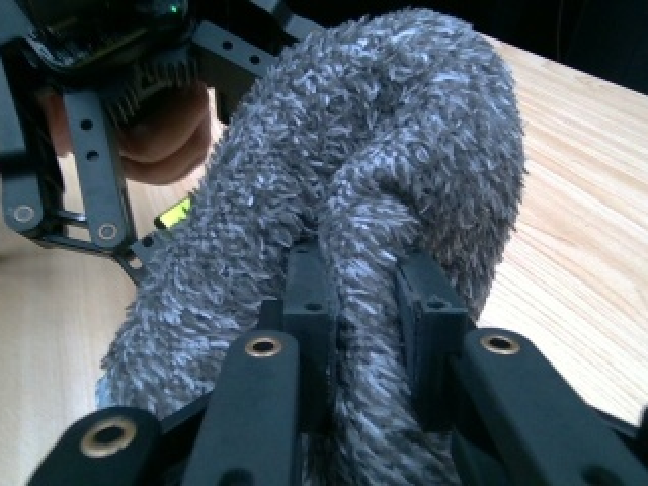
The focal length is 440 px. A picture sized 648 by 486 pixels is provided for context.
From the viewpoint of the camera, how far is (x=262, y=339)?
0.069m

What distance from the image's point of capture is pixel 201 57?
14.7 cm

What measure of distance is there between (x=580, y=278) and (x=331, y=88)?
0.244 meters

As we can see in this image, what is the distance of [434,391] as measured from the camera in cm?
7.5

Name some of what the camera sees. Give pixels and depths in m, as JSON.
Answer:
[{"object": "grey fuzzy cloth", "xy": [375, 152], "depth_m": 0.087}]

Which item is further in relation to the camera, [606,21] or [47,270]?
[606,21]

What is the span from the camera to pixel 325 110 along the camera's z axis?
0.089 m

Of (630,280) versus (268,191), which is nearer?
(268,191)

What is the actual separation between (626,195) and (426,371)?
0.333 meters

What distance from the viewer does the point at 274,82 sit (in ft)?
0.312

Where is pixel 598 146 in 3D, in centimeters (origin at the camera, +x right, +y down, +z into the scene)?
(23.6, -8.3, 37.9)

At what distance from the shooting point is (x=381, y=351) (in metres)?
0.080

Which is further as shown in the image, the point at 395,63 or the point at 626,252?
the point at 626,252

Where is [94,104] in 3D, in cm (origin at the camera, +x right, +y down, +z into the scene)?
(-6.7, -4.1, 12.7)

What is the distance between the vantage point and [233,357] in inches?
2.57

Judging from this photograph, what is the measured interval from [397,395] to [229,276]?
0.038 m

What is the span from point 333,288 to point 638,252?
28.4cm

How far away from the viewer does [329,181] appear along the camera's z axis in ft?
0.296
